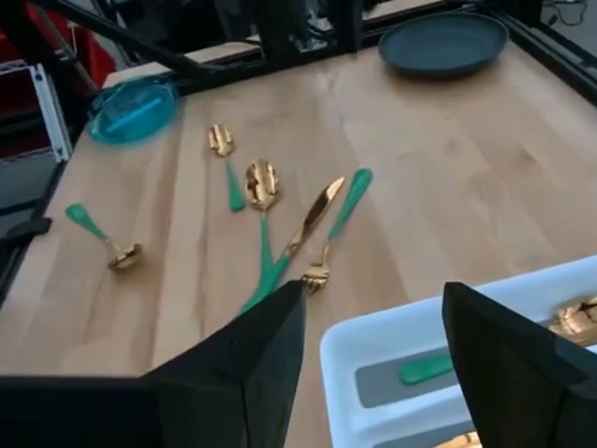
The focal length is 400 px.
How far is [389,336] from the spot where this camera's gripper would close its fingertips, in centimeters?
20.8

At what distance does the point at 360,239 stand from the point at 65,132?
0.539 metres

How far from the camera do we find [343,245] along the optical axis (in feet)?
1.344

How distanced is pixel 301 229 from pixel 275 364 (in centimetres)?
36.5

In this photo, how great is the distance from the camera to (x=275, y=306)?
8.6 cm

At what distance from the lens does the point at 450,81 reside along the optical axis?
568mm

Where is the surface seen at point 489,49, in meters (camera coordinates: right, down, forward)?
(0.282, -0.258, 0.568)

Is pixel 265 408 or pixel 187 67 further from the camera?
pixel 187 67

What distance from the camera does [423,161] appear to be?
18.39 inches

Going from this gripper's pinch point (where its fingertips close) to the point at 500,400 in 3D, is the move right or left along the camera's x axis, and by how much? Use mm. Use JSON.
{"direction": "right", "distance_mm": 17}

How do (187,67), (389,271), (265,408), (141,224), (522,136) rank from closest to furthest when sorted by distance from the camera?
(265,408) < (389,271) < (522,136) < (141,224) < (187,67)

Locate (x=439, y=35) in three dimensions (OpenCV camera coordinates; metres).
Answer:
(0.232, -0.309, 0.639)

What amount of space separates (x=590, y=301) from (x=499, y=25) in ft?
1.601

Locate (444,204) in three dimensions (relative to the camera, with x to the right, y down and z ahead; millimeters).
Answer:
(154, -20, 412)

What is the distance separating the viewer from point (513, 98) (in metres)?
0.506

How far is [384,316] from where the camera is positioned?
0.948 ft

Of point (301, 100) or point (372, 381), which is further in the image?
point (301, 100)

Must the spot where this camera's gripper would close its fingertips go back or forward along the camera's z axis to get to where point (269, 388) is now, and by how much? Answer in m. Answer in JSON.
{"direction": "back", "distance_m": 0.037}

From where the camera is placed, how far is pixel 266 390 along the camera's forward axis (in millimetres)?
68

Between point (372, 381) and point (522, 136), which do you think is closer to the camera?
point (372, 381)

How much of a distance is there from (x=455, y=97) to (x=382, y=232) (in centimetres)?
26.0

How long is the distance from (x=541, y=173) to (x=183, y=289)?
1.297ft

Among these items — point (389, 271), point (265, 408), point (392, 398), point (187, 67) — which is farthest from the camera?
point (187, 67)

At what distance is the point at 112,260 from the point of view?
46.4cm

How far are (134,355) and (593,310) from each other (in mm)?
385

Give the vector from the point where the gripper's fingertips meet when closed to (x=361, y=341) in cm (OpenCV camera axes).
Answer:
(2.6, 6.9, 19.2)

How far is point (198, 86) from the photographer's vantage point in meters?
0.721
